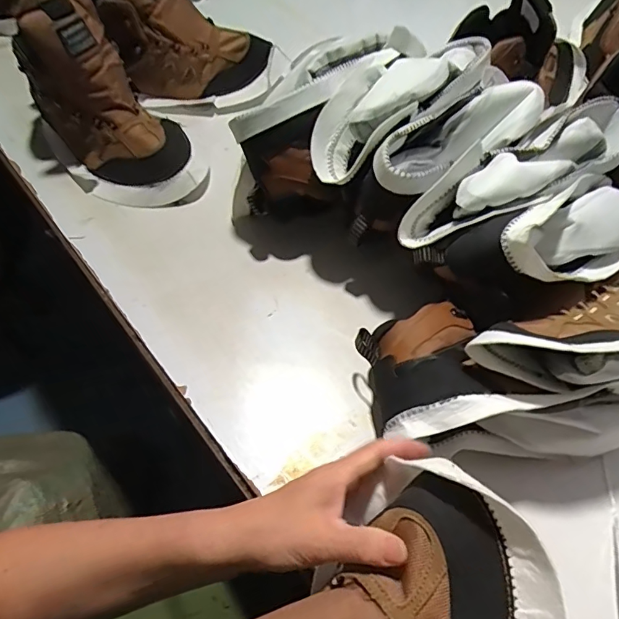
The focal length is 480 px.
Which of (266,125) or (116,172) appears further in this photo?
(116,172)

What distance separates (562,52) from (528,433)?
2.220ft

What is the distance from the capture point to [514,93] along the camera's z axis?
0.524 m

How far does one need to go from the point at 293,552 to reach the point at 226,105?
67.9 centimetres

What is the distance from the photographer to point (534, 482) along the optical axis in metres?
0.425

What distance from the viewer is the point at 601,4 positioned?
0.879 m

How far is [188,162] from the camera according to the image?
0.621 metres

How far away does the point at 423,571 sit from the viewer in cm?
25.7

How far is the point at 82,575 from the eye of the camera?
1.013 ft

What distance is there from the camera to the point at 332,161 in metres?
0.518

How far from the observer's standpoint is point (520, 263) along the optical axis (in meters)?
0.401

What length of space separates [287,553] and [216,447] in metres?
0.189

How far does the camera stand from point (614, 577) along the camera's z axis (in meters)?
0.385

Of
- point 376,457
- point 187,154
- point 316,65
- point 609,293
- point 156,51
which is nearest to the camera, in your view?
point 376,457

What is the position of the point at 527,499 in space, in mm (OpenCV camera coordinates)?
(195, 171, 416)

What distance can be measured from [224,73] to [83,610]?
725 mm

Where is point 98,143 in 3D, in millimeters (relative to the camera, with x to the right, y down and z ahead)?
(-286, -223, 662)

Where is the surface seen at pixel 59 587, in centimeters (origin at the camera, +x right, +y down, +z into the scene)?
(-16.6, 18.5, 30.7)

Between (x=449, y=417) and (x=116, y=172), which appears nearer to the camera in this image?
(x=449, y=417)

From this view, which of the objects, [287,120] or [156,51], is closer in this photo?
[287,120]

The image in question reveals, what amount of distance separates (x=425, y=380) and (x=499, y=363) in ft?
0.203

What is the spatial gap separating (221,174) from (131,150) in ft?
0.415

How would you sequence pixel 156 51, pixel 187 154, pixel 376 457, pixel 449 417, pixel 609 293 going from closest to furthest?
pixel 376 457 < pixel 449 417 < pixel 609 293 < pixel 187 154 < pixel 156 51
